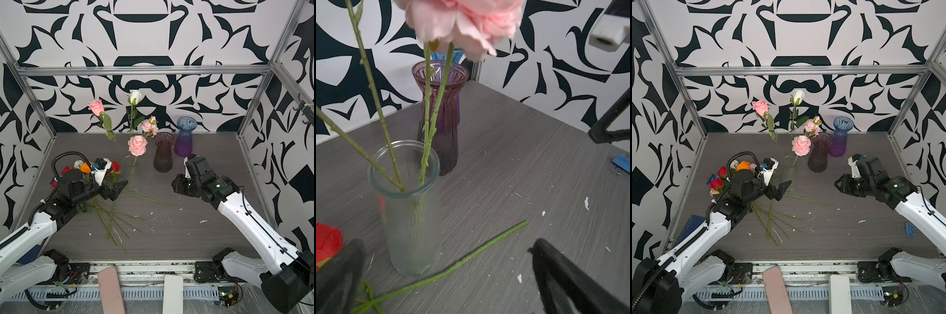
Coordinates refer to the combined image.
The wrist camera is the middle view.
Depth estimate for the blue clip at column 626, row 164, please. 53.4 centimeters
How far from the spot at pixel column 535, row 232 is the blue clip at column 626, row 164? 35.0 centimeters
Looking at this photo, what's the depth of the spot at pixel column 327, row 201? 31.4 centimeters
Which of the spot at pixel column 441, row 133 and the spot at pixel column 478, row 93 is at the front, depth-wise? the spot at pixel column 441, row 133
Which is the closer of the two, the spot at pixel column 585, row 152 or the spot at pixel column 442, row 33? the spot at pixel column 442, row 33
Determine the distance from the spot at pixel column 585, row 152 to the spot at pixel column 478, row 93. 41.0 centimeters
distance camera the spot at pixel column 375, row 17 40.9 centimeters
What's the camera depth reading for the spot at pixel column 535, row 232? 36.4 centimeters
